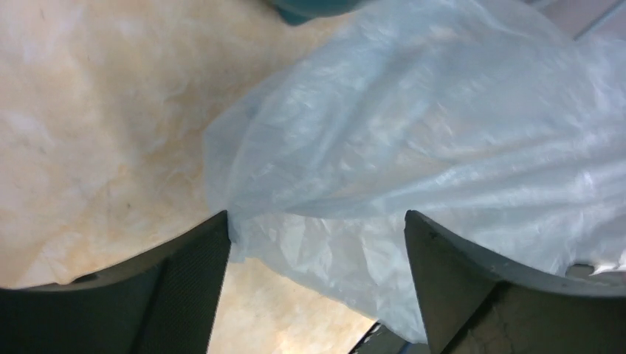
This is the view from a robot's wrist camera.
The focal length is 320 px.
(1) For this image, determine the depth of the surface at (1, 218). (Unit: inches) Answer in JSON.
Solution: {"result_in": 6.9}
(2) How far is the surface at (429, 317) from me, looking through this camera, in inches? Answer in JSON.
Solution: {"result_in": 4.1}
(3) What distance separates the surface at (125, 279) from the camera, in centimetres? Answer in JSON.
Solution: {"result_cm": 7.2}
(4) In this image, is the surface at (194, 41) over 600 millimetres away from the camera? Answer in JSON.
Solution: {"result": false}
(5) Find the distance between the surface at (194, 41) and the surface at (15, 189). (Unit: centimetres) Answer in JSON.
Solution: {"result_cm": 15.1}
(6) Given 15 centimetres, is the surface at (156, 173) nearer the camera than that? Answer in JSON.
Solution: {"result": false}
